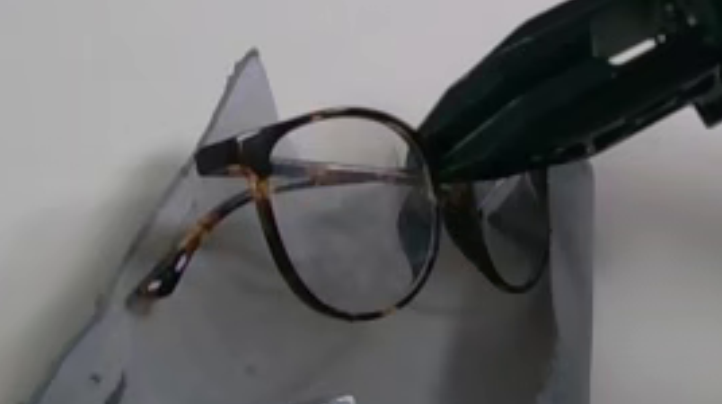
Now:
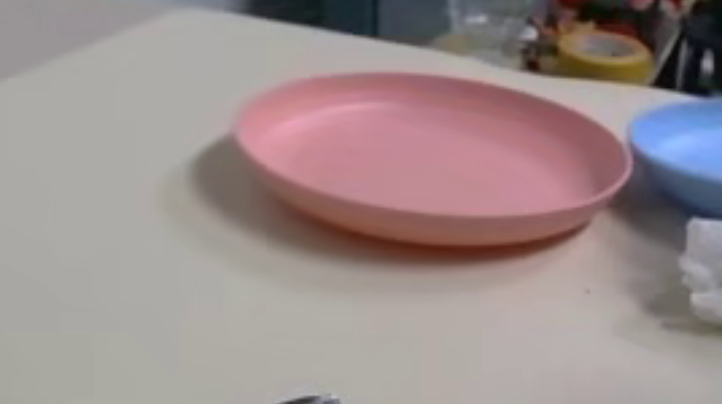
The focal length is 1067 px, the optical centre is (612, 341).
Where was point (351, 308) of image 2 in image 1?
hidden
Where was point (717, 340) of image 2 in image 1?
out of view
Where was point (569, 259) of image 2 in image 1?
out of view
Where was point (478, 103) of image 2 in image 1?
out of view
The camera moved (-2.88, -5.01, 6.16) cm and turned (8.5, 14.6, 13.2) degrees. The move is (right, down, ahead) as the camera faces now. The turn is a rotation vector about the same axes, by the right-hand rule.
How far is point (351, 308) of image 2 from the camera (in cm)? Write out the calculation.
Same point in image 1: hidden, so can't triangulate
Depth ≈ 42.2 cm
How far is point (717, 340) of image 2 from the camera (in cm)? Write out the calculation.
Same point in image 1: out of view, so can't triangulate
Depth ≈ 44.5 cm
